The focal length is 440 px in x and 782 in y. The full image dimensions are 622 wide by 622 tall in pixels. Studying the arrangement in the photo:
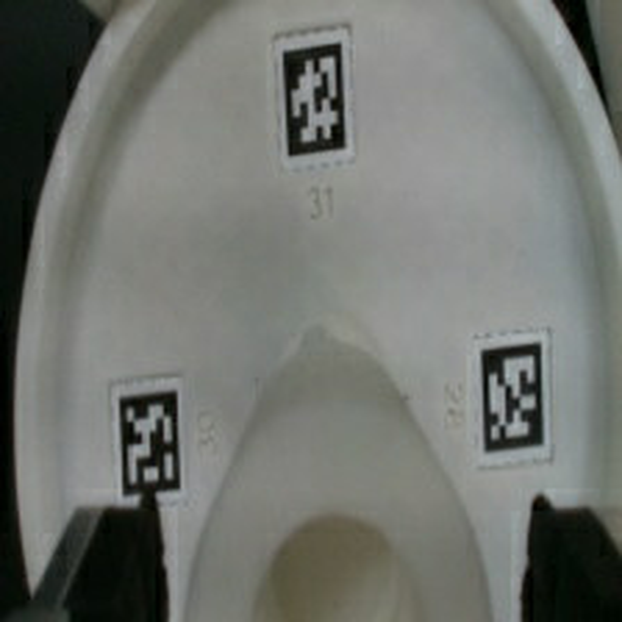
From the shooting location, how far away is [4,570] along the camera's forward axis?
0.157 metres

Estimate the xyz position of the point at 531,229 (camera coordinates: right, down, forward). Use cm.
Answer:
(7.1, -1.4, 14.4)

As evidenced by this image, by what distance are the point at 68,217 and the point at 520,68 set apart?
5.75 inches

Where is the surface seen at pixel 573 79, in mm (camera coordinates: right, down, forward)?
(79, -39, 134)

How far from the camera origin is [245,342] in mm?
147

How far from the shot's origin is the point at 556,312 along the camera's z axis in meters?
0.145

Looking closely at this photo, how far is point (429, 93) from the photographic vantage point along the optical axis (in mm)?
143

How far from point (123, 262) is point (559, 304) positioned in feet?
0.472

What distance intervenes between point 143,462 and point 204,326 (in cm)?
3.3

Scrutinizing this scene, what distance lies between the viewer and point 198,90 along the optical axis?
0.471 feet

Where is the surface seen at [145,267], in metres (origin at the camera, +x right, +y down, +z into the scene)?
(-0.056, -0.007, 0.146)

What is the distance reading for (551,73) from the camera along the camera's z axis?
0.138m

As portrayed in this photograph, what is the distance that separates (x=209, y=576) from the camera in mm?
61

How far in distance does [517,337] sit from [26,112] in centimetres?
17.1

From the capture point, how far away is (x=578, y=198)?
142 mm

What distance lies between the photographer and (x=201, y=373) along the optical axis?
147 millimetres

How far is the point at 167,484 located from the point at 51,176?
0.216 feet
